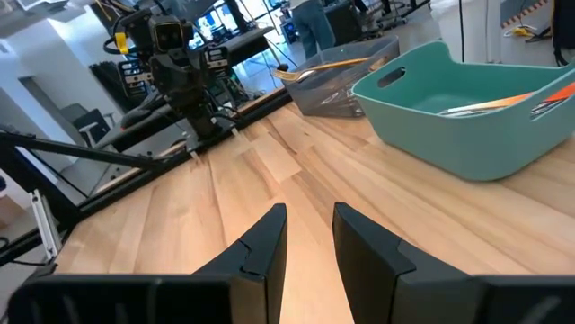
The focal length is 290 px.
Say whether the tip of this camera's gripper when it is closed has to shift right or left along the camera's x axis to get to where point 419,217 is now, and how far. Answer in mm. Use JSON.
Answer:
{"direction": "right", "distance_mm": 112}

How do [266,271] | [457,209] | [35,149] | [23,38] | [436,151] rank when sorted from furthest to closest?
[23,38], [35,149], [436,151], [457,209], [266,271]

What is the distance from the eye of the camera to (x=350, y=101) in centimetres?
46.6

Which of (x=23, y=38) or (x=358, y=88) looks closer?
(x=358, y=88)

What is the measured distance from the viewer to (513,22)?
253.1 cm

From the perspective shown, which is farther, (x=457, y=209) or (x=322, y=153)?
(x=322, y=153)

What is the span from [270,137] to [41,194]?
1.649ft

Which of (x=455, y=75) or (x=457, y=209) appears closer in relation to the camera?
(x=457, y=209)

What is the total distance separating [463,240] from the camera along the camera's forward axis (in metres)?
0.228

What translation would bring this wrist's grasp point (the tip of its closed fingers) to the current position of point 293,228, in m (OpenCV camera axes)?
(-0.001, 0.054, 0.218)

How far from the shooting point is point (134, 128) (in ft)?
3.394

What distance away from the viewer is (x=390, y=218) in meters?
0.279

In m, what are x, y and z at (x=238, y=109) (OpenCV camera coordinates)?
(-0.126, -0.146, 0.789)

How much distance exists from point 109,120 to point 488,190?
5.157 m

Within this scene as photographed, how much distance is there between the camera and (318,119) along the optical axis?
0.550m

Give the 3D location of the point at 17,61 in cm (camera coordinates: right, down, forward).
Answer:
(-385.0, -146.3, 415.8)

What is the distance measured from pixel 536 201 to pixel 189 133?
0.658 meters

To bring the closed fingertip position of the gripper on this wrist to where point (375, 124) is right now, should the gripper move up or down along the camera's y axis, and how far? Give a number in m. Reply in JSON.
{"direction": "up", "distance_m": 0.067}

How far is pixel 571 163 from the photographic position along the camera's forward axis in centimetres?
24.3

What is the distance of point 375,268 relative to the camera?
70 mm

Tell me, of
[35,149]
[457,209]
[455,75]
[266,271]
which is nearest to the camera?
[266,271]

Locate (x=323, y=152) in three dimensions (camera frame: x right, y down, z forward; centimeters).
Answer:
(5.9, -1.6, 43.9)

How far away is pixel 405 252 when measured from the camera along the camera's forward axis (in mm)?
68

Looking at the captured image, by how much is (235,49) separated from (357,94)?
781 mm

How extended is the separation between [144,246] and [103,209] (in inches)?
11.41

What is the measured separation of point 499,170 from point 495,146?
31 mm

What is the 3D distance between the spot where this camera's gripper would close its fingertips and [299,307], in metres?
0.167
